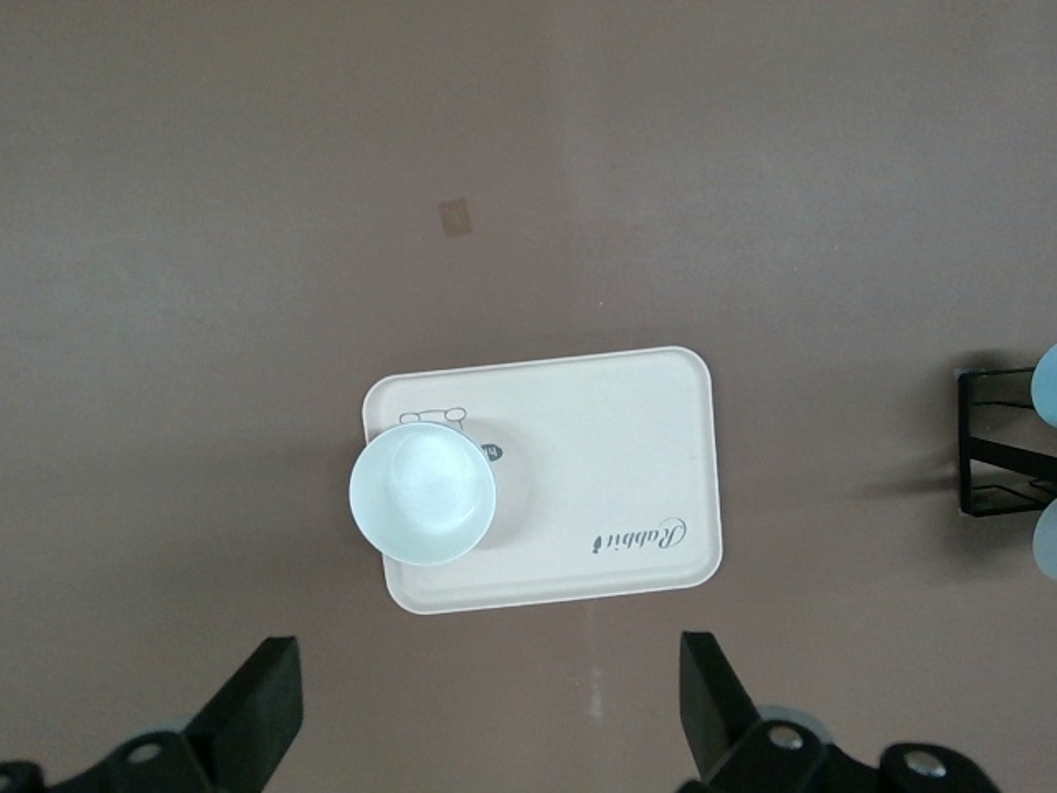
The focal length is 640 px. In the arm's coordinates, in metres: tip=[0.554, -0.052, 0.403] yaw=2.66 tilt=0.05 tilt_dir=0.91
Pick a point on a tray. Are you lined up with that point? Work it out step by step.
Tray: pixel (661, 432)
Where the gripper would land: (526, 409)
Gap right in the image ≈ 0.118 m
Gap up in the image ≈ -0.022 m
Image right, in the arm's axes = (cos(yaw), sin(yaw)) = (cos(2.66), sin(2.66)) = (-0.886, 0.463)
Image up, in the arm's axes = (-sin(yaw), cos(yaw)) = (-0.463, -0.886)
Move = gap right * image right + gap up * image up = 0.118 * (-0.886, 0.463) + (-0.022) * (-0.463, -0.886) = (-0.094, 0.074) m
Goal = tip + move = (0.554, -0.052) + (-0.094, 0.074) = (0.460, 0.022) m
Length of the move = sqrt((-0.094)^2 + 0.074^2) = 0.120 m
Lined up (within 0.02 m)? 0.120 >= 0.02, so no
